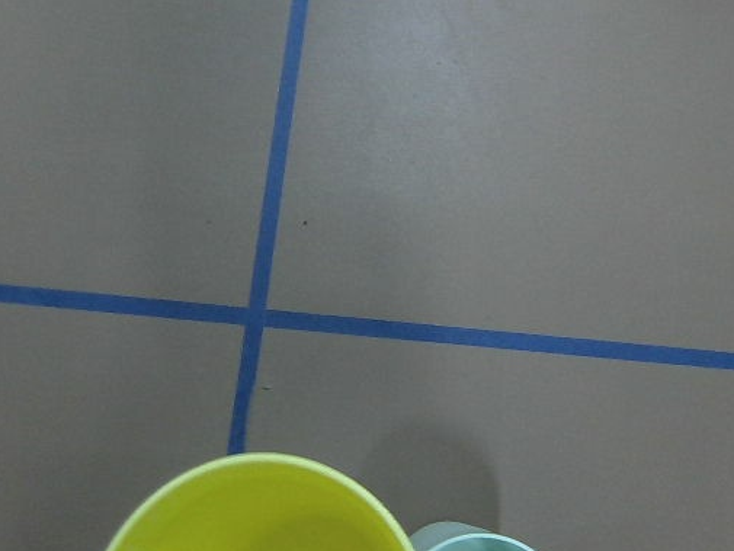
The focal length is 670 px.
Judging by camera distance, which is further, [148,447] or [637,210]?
[637,210]

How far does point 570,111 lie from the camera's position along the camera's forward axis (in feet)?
1.34

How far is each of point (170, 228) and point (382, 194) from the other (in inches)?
4.84

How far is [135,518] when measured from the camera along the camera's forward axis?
18.3 centimetres

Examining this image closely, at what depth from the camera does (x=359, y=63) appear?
0.40m

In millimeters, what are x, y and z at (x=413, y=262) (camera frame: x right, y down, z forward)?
(27, -8, 387)

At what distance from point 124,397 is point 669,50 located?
0.39m

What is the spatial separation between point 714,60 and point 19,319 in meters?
0.45

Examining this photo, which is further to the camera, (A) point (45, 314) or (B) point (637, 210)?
(B) point (637, 210)

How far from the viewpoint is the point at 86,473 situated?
35.5cm

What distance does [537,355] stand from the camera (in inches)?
15.15

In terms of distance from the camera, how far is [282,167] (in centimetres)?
39.0

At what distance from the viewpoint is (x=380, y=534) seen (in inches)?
7.27

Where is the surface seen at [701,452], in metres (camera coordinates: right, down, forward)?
(0.190, 0.101, 0.384)

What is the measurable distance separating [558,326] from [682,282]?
0.08 m

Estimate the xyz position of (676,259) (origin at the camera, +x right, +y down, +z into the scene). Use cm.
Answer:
(18.5, -1.0, 40.1)

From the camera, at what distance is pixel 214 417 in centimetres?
36.5

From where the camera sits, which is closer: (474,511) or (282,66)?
(474,511)

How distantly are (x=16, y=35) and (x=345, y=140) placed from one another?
0.20 meters

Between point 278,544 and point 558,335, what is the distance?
0.748 feet

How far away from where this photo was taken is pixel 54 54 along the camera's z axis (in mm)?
388
